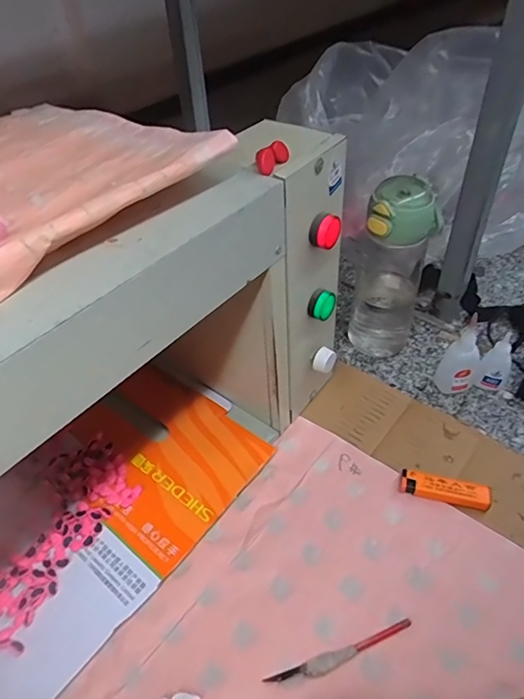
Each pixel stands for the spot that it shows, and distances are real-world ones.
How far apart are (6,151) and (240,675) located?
0.433 metres

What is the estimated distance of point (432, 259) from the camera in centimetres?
68.8

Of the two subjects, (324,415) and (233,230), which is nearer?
(233,230)

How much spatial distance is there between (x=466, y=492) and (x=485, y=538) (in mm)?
40

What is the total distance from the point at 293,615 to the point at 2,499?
0.286 metres

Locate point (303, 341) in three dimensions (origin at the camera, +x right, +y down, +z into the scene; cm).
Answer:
(4.2, -0.8, 50.4)

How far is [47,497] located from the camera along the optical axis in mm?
470

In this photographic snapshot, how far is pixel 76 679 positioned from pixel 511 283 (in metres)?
0.685

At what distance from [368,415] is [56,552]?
33.5 centimetres

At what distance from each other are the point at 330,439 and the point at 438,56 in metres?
0.583

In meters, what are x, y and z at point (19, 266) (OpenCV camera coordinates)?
(-0.127, -0.043, 0.259)

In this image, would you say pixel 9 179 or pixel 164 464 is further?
pixel 164 464

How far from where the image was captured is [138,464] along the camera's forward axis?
0.499 m

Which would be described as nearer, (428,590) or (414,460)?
(428,590)

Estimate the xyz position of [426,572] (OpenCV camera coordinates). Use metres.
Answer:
(0.141, 0.190, 0.424)

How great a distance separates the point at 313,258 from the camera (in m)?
0.436

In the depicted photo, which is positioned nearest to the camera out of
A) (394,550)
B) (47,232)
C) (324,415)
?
(47,232)

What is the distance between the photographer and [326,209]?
16.28 inches

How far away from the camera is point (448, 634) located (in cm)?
38.4

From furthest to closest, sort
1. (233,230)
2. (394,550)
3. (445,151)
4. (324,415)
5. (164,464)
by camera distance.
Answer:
(445,151), (324,415), (164,464), (394,550), (233,230)

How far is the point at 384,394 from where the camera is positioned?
56.2cm

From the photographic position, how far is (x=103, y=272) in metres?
0.280

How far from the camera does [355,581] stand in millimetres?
421
